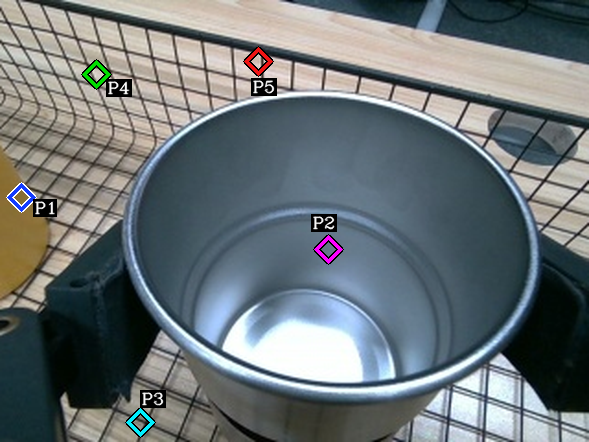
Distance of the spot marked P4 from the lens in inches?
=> 10.2
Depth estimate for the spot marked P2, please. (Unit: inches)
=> 4.5
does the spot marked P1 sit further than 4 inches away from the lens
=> yes
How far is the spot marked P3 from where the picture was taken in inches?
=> 5.7
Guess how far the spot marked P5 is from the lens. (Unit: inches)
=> 10.6
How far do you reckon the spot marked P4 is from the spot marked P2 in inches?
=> 8.9
